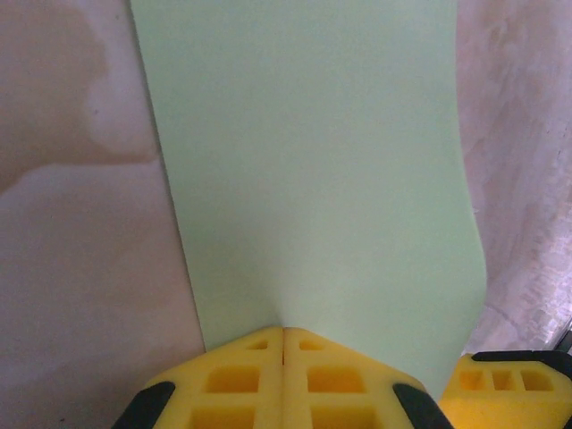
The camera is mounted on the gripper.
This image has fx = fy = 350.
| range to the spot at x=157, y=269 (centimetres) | 6.8 |
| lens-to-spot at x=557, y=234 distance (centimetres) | 25.8 |
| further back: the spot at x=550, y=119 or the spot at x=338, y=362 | spot at x=550, y=119 |
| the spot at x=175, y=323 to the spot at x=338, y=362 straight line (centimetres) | 3.5 |
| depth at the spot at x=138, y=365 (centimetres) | 7.0 |
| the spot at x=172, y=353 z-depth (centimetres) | 7.5 |
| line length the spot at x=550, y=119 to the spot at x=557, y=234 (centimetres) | 11.4 |
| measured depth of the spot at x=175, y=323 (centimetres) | 7.3 |
